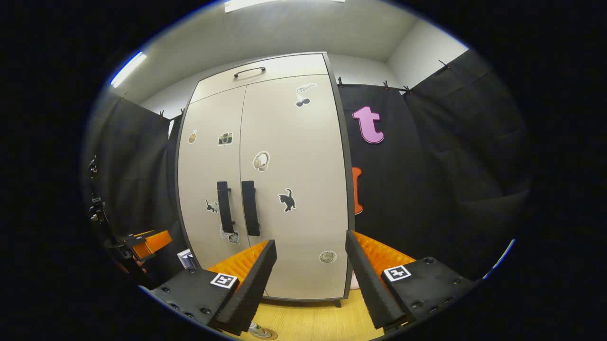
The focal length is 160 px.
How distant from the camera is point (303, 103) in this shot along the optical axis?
0.354 meters

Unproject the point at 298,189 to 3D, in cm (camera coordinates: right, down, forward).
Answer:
(-1.3, 3.8, 33.6)

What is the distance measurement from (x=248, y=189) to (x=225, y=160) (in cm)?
11.7

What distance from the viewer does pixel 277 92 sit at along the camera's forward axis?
0.364 metres

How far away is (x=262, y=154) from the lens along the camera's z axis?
1.136 ft

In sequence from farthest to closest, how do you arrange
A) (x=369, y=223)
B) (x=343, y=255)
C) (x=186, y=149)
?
1. (x=369, y=223)
2. (x=186, y=149)
3. (x=343, y=255)

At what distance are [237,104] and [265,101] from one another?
0.086 meters

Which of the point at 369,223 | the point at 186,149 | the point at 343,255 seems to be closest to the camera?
the point at 343,255

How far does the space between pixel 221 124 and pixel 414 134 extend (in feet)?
3.911

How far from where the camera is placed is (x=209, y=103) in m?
0.380

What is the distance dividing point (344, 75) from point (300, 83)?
1.015 m

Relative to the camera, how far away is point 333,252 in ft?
1.053

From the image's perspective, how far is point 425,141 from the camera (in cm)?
82.4

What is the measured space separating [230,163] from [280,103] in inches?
8.68

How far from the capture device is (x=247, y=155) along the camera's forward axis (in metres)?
0.349

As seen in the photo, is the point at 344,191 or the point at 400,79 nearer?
the point at 344,191

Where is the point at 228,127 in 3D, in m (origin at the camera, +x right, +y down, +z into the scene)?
(-0.208, -0.147, 0.362)

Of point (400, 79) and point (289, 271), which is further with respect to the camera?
point (400, 79)

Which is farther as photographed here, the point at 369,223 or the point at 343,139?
the point at 369,223

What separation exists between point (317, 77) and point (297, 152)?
0.888ft

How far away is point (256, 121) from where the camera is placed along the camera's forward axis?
0.357 metres

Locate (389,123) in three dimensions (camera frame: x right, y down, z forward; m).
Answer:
(0.616, -0.417, 0.919)

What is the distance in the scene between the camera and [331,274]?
1.036 ft
